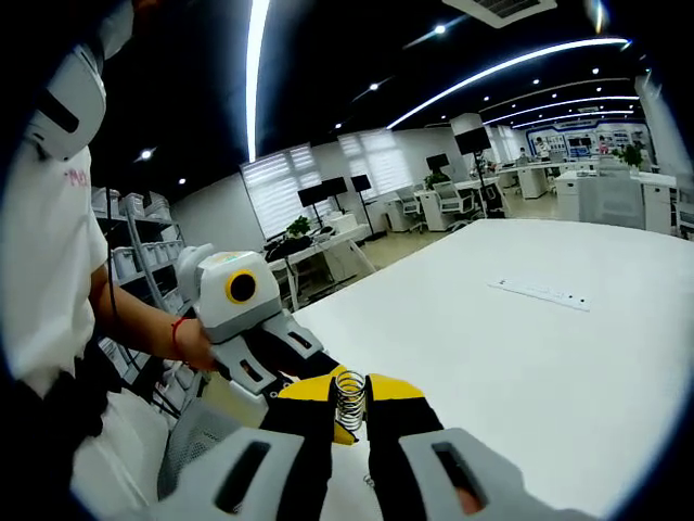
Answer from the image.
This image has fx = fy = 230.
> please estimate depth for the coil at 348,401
0.10 metres
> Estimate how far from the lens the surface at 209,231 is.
4.03 metres
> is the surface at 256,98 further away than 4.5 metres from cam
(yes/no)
no
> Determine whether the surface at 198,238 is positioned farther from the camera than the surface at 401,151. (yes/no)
no
